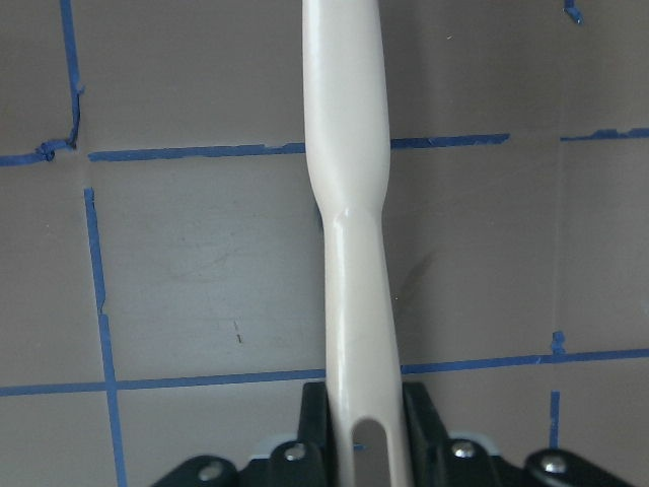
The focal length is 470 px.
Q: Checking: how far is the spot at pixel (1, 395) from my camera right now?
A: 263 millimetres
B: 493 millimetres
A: B
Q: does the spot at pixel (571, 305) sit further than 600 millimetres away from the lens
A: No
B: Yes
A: A
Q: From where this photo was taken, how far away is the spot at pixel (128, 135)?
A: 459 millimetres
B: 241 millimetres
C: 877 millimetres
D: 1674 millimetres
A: A
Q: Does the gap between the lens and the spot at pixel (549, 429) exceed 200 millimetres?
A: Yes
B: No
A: A
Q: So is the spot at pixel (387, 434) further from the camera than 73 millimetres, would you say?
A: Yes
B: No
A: A
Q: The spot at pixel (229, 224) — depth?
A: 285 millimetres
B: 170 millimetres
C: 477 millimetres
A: C
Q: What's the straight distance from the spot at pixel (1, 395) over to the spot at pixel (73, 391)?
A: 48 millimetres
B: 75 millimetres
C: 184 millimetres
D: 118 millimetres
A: B
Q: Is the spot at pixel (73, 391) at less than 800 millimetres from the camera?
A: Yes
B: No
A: A
